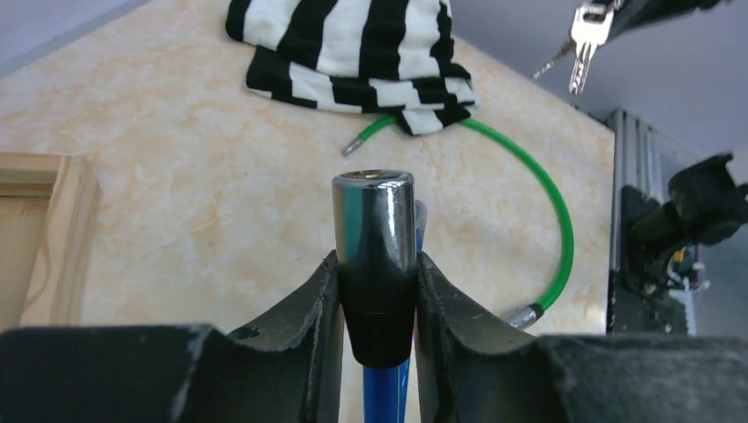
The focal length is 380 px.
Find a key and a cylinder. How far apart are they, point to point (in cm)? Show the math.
Key: at (583, 24), depth ~ 18.3 cm
Cylinder: at (372, 193), depth ~ 10.2 cm
Difference in the image plane ~ 13.3 cm
Depth difference = 18.3 - 10.2 = 8.1 cm
Straight-line distance = sqrt(difference in the image plane**2 + depth difference**2) = sqrt(13.3**2 + 8.1**2) = 15.6 cm
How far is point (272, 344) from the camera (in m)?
0.065
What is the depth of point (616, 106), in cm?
74.5
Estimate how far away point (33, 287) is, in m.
0.252
